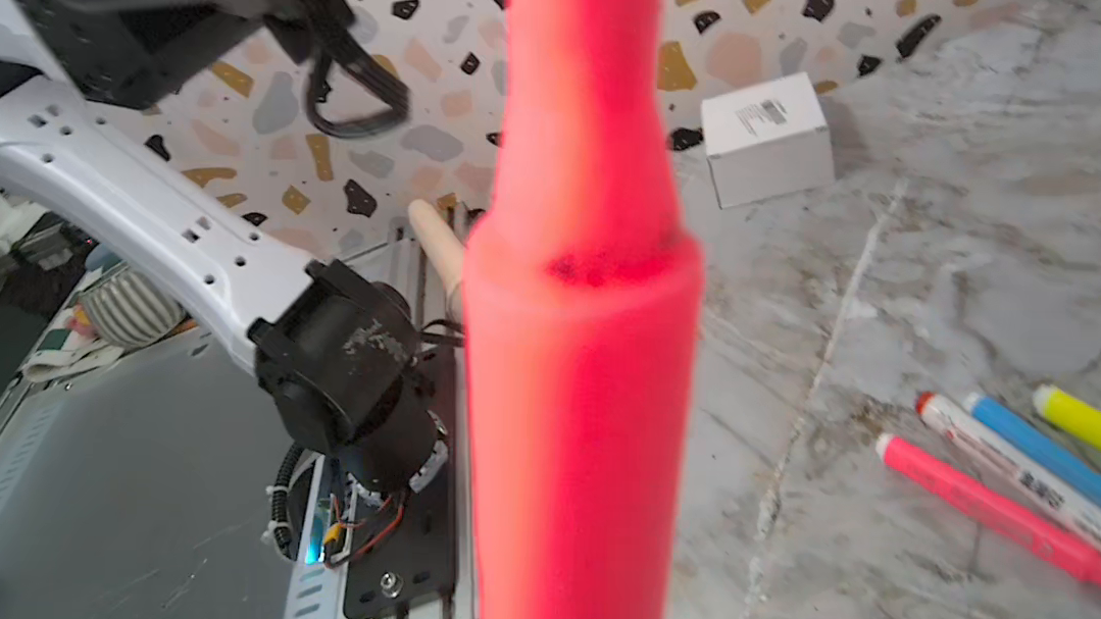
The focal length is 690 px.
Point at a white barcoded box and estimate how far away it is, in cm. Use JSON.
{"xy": [769, 150], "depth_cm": 53.2}
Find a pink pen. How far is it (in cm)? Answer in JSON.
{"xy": [933, 473], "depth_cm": 34.1}
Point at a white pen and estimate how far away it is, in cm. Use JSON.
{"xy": [1055, 499], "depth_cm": 31.0}
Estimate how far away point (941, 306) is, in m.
0.425
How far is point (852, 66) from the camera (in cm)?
70.6
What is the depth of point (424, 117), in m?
0.681
